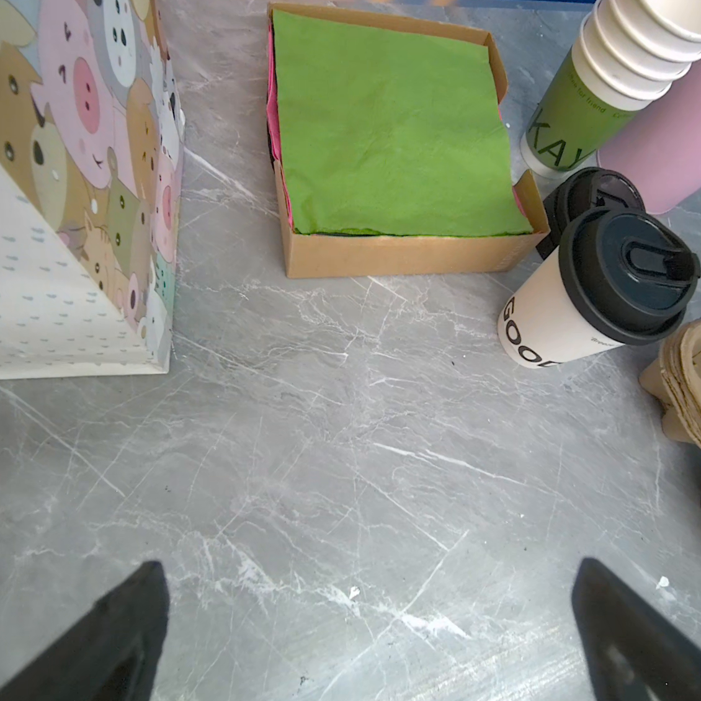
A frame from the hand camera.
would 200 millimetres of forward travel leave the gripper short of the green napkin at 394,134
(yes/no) yes
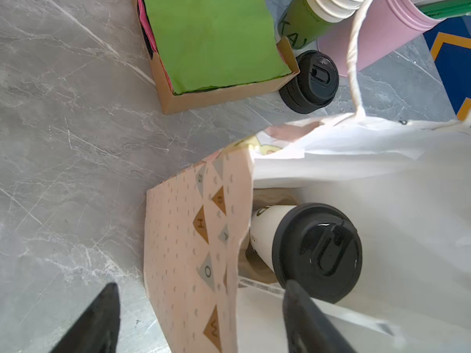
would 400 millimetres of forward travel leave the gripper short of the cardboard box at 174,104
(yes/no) no
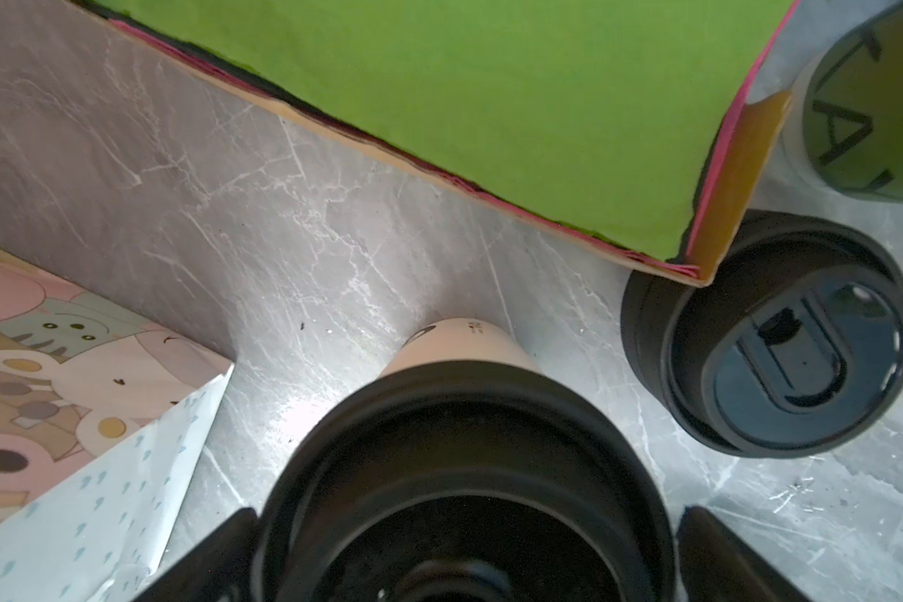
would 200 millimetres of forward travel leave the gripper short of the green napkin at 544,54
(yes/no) no
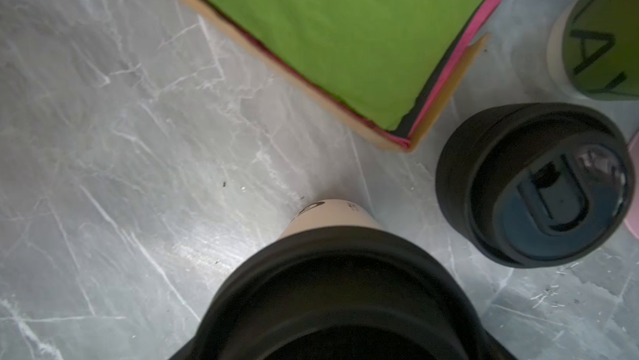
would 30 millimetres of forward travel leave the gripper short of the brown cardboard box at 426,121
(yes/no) yes
